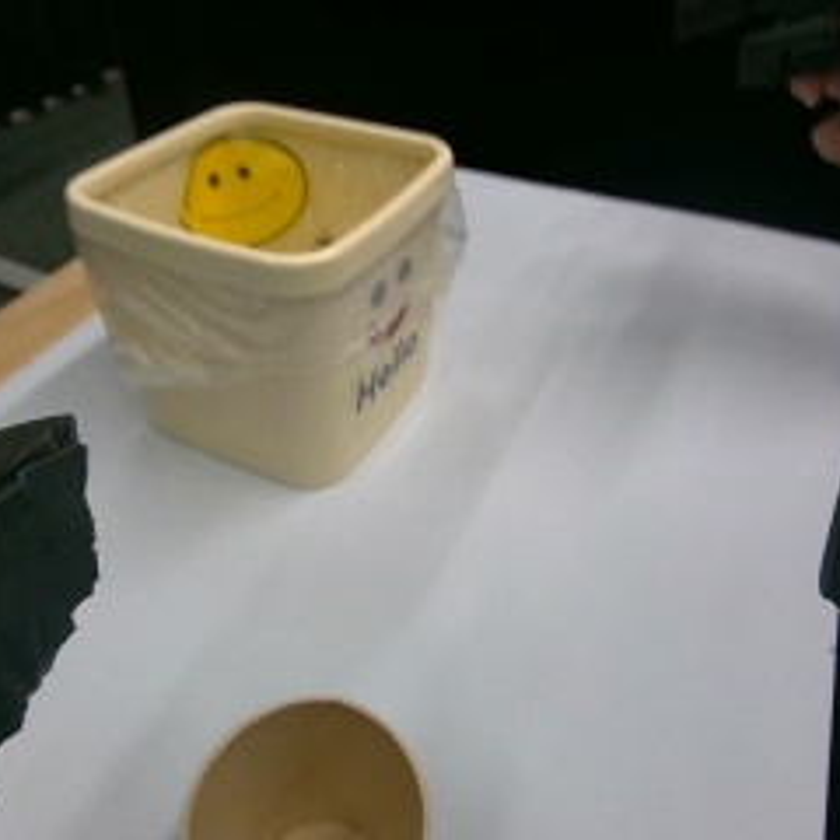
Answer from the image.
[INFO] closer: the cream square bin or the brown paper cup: the brown paper cup
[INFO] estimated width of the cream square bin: 7.8 inches
